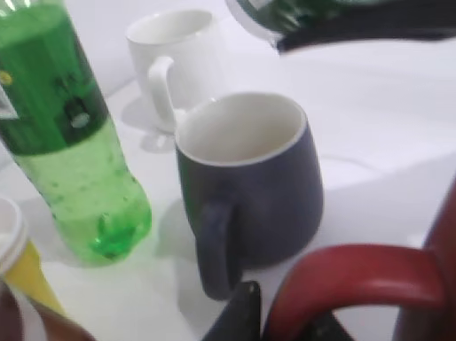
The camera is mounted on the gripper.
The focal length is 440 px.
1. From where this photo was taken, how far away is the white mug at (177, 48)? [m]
Approx. 0.344 meters
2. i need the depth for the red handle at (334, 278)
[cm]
Approx. 8.1 centimeters
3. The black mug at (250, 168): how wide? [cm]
Approx. 8.0 centimeters
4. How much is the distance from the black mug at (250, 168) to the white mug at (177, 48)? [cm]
Approx. 17.3 centimeters
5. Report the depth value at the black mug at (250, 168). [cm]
Approx. 22.0 centimeters
